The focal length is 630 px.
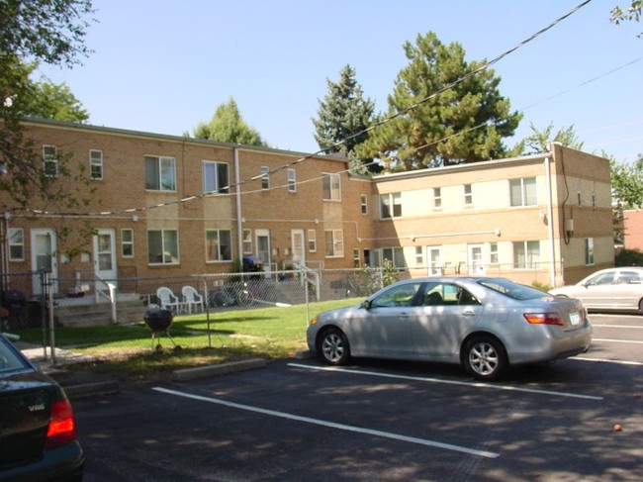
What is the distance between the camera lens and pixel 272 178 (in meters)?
30.2

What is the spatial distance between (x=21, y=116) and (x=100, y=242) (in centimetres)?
1141

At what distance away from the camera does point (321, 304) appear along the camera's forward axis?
23.5 meters

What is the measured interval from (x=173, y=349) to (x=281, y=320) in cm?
599

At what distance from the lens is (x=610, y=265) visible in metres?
36.3

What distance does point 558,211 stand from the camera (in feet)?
98.6

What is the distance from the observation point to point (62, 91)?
43.6 metres

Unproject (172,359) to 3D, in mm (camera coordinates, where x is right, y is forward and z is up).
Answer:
(-2672, 11320, -2130)

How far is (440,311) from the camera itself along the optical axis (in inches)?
380

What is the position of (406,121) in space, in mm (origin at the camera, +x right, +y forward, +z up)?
(6499, 48469, 9197)

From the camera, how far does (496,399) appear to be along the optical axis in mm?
8000

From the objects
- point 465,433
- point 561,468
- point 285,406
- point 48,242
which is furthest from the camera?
point 48,242

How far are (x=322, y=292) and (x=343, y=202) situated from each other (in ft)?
26.4

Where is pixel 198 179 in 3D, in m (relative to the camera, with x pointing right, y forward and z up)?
(-5.24, 26.86, 2.61)

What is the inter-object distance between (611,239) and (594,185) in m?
4.38

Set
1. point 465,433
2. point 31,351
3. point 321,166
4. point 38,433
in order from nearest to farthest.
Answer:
point 38,433
point 465,433
point 31,351
point 321,166

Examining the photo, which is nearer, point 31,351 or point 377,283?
point 31,351

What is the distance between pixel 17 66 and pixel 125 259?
1199 centimetres

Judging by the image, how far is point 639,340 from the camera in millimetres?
12781

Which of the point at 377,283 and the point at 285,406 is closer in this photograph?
the point at 285,406

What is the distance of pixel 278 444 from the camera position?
630 centimetres

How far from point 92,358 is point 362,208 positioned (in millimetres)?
26182

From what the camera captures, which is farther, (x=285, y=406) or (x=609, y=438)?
(x=285, y=406)
